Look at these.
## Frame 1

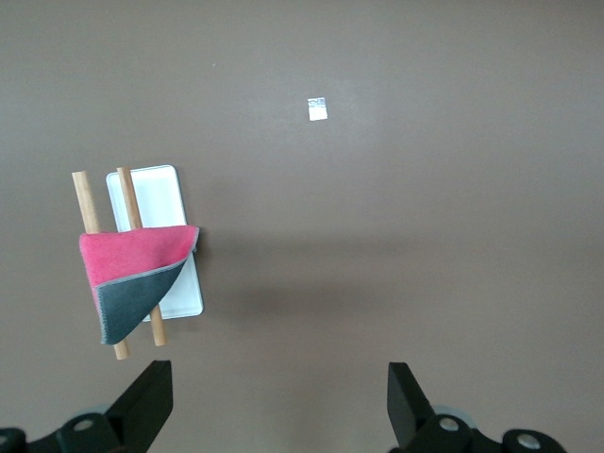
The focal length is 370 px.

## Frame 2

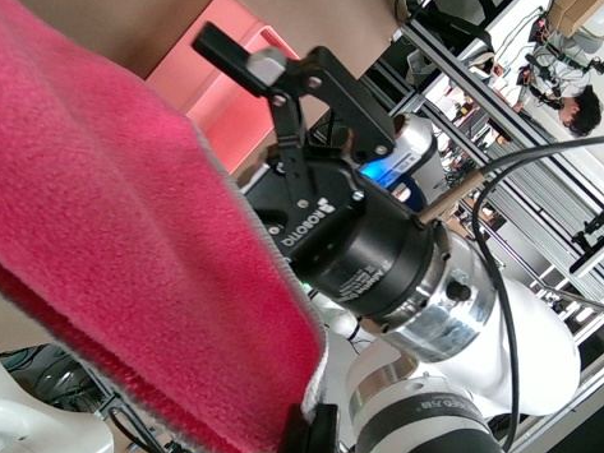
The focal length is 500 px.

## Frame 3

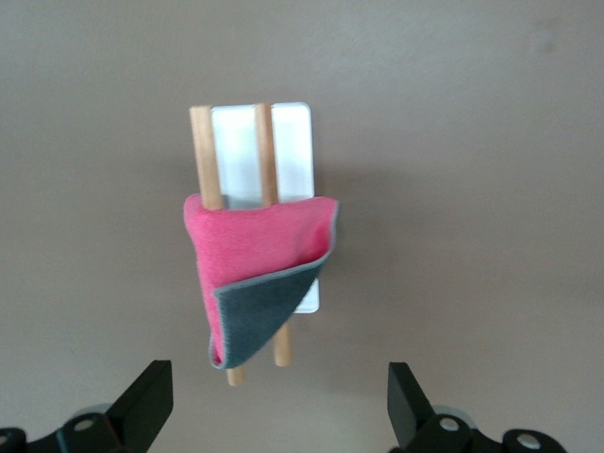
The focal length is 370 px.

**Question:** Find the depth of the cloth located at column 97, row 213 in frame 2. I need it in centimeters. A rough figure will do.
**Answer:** approximately 17 cm

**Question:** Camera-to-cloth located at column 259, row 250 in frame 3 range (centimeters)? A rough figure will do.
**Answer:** approximately 29 cm

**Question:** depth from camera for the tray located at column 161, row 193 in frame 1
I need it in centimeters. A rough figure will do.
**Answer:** approximately 56 cm

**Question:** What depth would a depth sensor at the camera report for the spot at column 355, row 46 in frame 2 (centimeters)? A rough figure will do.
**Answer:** approximately 114 cm

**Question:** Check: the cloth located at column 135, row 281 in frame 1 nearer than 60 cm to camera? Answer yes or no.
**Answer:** yes

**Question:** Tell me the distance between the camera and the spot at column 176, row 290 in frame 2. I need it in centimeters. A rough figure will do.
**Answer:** approximately 18 cm

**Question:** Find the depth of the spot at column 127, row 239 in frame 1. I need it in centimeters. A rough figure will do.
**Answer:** approximately 45 cm

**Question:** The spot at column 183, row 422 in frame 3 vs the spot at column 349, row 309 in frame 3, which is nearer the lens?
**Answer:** the spot at column 349, row 309 in frame 3

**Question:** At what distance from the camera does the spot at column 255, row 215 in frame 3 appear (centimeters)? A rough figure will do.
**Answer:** approximately 28 cm

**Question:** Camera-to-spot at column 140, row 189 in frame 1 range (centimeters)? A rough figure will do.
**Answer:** approximately 56 cm

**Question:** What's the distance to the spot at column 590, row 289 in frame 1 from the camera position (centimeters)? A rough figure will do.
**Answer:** approximately 57 cm

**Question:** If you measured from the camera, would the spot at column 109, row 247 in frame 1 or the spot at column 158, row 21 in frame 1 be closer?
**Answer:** the spot at column 109, row 247 in frame 1

